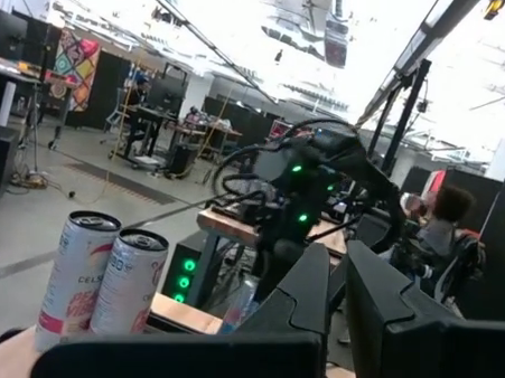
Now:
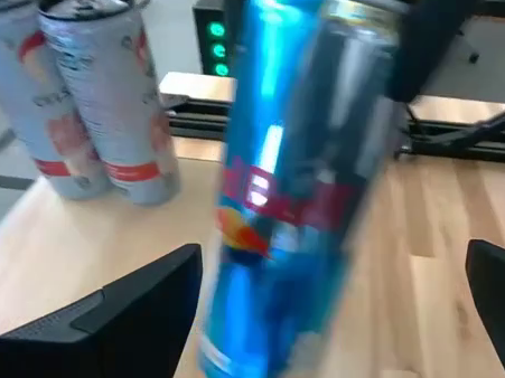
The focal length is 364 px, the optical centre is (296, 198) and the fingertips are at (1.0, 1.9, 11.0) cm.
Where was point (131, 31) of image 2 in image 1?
[159, 260]
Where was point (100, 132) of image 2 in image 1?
[105, 309]
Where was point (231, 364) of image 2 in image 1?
out of view
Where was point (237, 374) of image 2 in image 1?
out of view
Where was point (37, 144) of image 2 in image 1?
[56, 304]
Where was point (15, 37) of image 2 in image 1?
[95, 243]
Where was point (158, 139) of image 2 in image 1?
[137, 325]
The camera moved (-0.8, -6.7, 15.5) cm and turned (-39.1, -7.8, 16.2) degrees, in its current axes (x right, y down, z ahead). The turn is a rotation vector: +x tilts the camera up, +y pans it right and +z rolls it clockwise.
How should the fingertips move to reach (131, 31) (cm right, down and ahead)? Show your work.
Same point in image 1: (159, 260)
Lens distortion: small
Corrected for the turn = (159, 260) rotated by (39.1, 7.8, -16.2) degrees = (191, 33)
Disparity in x = 191 - 131 = 60 px
Pixels from centre = 191 - 296 = -105 px
Depth = (focal length · move right - pixels from centre · move ahead) / disparity = (364 · (-0.8) - (-105) · 15.5) / 60 = (-291.2 - (-1627.5)) / 60 = 1336.3 / 60 = 22.3 cm
Right of the camera = (x - centre x) · depth / focal length = (131 - 296) · 22.3 / 364 = -10.1 cm
Down from the camera = (y - centre y) · depth / focal length = (31 - 198) · 22.3 / 364 = -10.2 cm
Offset = (right, down, depth) - fingertips = (-10.1, -10.2, 22.3) - (1.0, 1.9, 11.0) = (-11.1, -12.1, 11.3) cm
Between the fingers? no
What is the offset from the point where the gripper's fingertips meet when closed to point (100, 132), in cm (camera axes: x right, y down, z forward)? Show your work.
Same point in image 1: (105, 309)
Lens distortion: small
Corrected for the turn = (105, 309) rotated by (39.1, 7.8, -16.2) degrees = (167, 95)
Disparity in x = 167 - 100 = 67 px
Pixels from centre = 167 - 296 = -129 px
Depth = (focal length · move right - pixels from centre · move ahead) / disparity = (364 · (-0.8) - (-129) · 15.5) / 67 = (-291.2 - (-1999.5)) / 67 = 1708.3 / 67 = 25.5 cm
Right of the camera ≈ -13.9 cm
Down from the camera ≈ -4.7 cm
Offset = (right, down, depth) - fingertips = (-13.9, -4.7, 25.5) - (1.0, 1.9, 11.0) = (-14.9, -6.6, 14.5) cm
Between the fingers? no
